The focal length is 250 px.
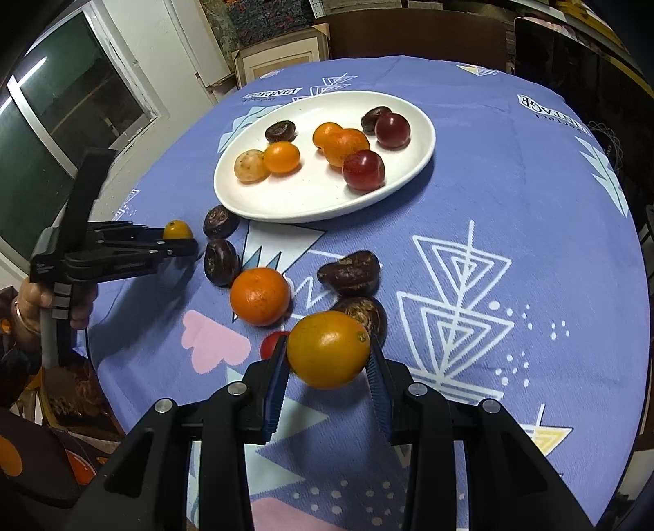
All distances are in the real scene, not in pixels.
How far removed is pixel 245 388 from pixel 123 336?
0.275 metres

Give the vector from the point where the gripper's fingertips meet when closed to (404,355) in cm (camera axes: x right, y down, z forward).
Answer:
(4.9, 1.5, 2.9)

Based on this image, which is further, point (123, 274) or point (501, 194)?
point (501, 194)

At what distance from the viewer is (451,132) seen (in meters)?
0.250

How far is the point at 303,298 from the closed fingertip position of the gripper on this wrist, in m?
0.075

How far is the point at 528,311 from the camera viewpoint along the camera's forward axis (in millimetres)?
143

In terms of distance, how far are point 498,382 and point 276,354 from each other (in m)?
0.143

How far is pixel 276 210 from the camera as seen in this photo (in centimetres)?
24.1

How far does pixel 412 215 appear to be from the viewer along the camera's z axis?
208 mm

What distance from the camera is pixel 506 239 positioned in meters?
0.173

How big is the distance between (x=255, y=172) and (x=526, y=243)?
0.281 m

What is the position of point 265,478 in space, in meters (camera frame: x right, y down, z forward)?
(-0.045, 0.140, 0.131)

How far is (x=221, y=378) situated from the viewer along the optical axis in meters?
0.179

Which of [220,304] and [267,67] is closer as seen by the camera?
[220,304]

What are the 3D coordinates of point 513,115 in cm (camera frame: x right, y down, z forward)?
(28.2, -24.9, 24.4)

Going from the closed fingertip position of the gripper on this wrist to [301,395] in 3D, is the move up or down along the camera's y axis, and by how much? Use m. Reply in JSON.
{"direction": "down", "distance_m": 0.044}

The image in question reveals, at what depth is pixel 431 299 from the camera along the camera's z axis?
0.560 ft

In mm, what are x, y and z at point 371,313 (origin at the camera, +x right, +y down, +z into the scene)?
(27, 22, 159)

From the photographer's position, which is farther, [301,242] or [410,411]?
[301,242]

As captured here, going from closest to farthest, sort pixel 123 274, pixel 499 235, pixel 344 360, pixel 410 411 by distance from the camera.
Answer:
1. pixel 410 411
2. pixel 344 360
3. pixel 123 274
4. pixel 499 235

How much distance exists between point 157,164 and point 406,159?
0.537 metres

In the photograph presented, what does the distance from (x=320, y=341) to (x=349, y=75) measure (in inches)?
22.89

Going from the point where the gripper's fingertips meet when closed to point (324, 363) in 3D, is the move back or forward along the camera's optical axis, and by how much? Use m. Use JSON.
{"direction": "back", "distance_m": 0.030}

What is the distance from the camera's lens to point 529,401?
115 millimetres

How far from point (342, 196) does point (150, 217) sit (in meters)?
0.324

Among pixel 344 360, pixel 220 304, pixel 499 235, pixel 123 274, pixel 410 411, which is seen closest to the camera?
pixel 410 411

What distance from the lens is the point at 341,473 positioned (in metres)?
0.127
